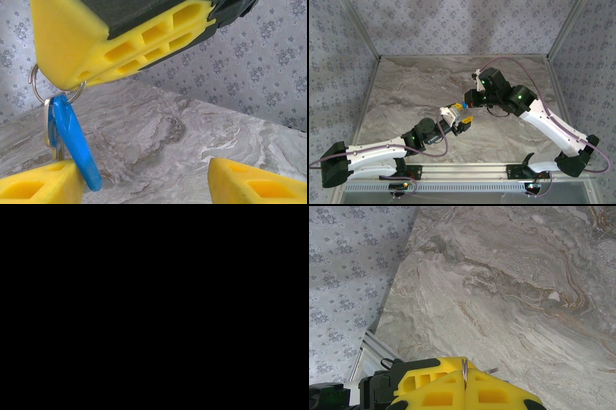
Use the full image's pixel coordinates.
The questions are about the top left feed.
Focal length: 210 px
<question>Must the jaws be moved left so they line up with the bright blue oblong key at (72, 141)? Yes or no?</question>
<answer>Yes.</answer>
